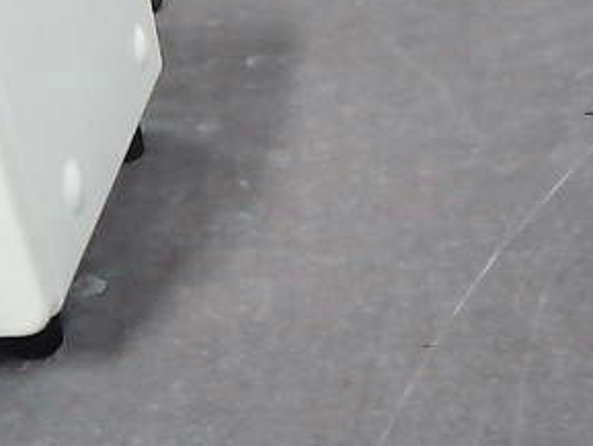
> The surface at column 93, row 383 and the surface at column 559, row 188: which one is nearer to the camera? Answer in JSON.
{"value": "surface at column 93, row 383"}
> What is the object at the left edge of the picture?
A white casing on black feet
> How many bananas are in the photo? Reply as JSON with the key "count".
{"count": 0}
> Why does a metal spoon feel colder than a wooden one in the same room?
Metal conducts heat away from your hand faster than wood does.
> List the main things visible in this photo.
White casing, black feet, grey scuffed surface, shadow
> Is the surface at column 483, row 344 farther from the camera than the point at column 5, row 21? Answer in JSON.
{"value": true}
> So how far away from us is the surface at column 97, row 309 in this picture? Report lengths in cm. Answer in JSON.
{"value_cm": 34.8}
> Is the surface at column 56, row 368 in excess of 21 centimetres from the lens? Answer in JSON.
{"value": true}
